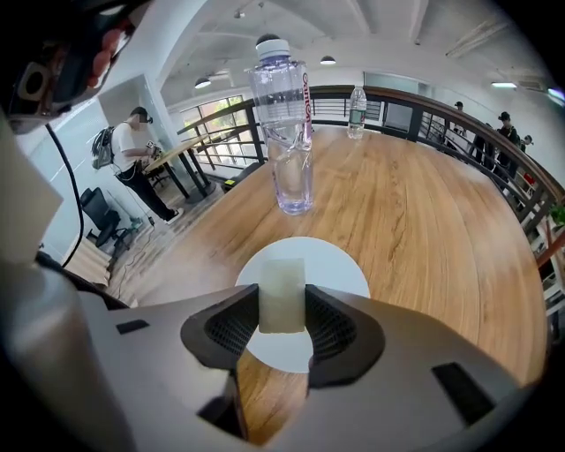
### Estimate how far the spot at pixel <360, 114> lies from the spot at pixel <193, 250> in the physical scene. No need to be exact. Don't use digits.
sixty-six centimetres

### Tell me how much more distant the spot at pixel <360, 114> is than the spot at pixel <282, 257>. No need to be exact. Don't use digits.
twenty centimetres

### Give me the depth of the spot at pixel <300, 105>. No need to be exact. Don't use digits.
twelve centimetres

### distance camera the spot at pixel <397, 230>
No need to be exact. Don't use digits.
seventeen centimetres

### Estimate how far from the lens the spot at pixel <367, 264> is. No need to be exact. Don't use digits.
fifteen centimetres

### How far apart are the spot at pixel <397, 230> and the spot at pixel <357, 184> in real space, point to point? No need to be exact. Don't use digits.
thirteen centimetres

### Quick one: depth of the spot at pixel <357, 184>? No need to be exact. Don't use digits.
twenty-six centimetres

